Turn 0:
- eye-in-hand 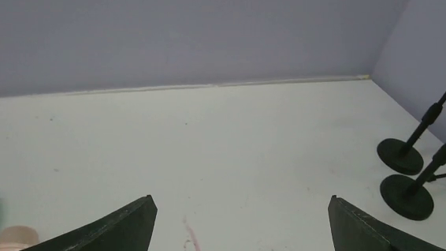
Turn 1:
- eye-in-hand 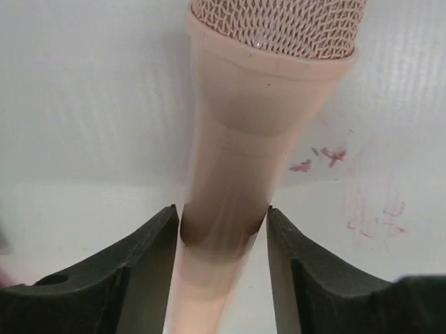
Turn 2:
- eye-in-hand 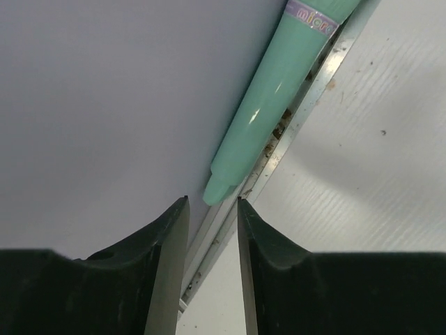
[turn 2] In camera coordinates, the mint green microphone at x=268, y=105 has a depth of 20.1 centimetres.
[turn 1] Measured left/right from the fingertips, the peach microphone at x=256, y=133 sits 1.3 centimetres right.
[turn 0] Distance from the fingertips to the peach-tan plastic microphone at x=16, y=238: 39.5 centimetres.
